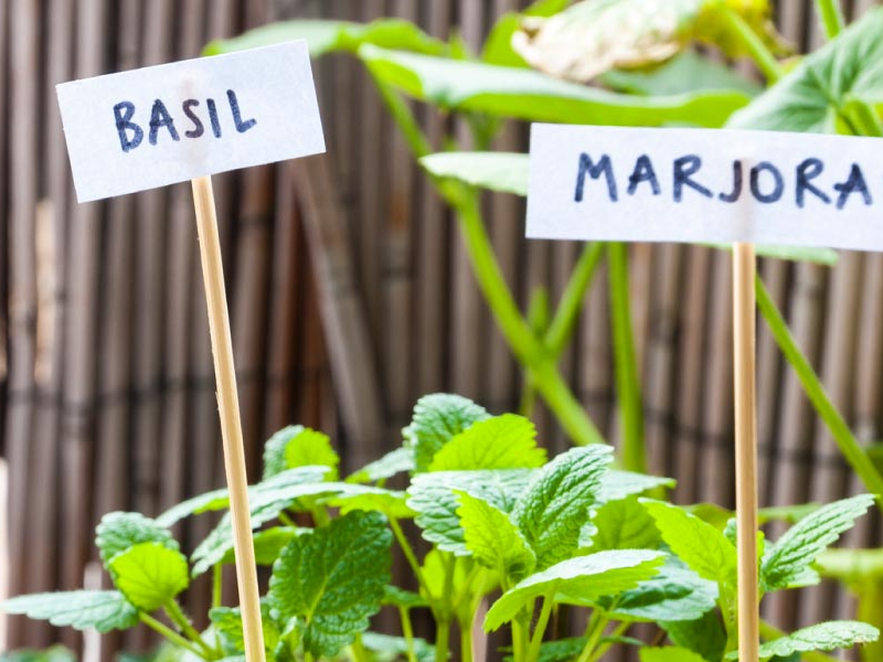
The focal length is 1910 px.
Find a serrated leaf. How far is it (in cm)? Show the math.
Location: (578, 580)
Edges: (483, 617), (665, 554)
Apparent span = sqrt((665 - 483)^2 + (617 - 554)^2) = 193 px
Real span ≈ 4.3 cm
Distance from the camera = focal length * real span / apparent span = 1910 * 4.3 / 193 = 42.6 cm
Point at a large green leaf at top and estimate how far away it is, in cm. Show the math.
Location: (539, 93)
Edges: (363, 60), (741, 106)
Apparent span = sqrt((741 - 363)^2 + (106 - 60)^2) = 381 px
Real span ≈ 12.1 cm
Distance from the camera = focal length * real span / apparent span = 1910 * 12.1 / 381 = 60.7 cm
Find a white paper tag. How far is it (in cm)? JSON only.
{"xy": [751, 189], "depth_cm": 41.6}
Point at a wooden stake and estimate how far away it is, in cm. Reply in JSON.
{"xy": [234, 449], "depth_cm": 43.9}
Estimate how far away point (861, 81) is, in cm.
55.1
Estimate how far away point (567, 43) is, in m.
0.62
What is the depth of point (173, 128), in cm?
44.7
